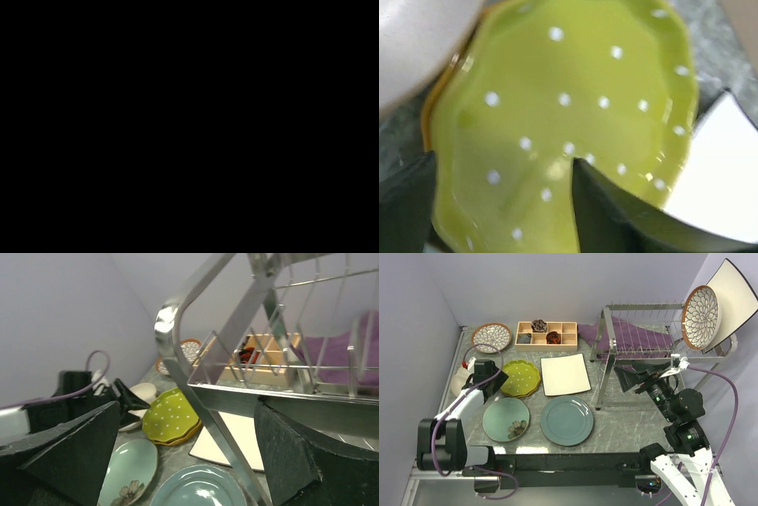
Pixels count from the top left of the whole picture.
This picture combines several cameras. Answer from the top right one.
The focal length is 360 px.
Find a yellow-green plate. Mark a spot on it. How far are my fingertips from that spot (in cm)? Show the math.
Where the fingertips would meet: at (503, 164), depth ~ 14.9 cm
Yellow-green plate: at (574, 101), depth ~ 21.3 cm
Forward = object depth - fingertip depth = 21.3 - 14.9 = 6.4 cm
Right of the fingertips ~ 3.9 cm
Down from the fingertips ~ -3.0 cm
Straight-line distance = sqrt(forward**2 + right**2 + down**2) = sqrt(6.4**2 + 3.9**2 + (-3.0)**2) = 8.1 cm
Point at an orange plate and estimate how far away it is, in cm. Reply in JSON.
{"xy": [427, 120], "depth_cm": 17.3}
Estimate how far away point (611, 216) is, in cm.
8.5
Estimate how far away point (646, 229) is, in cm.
7.5
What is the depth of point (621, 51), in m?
0.22
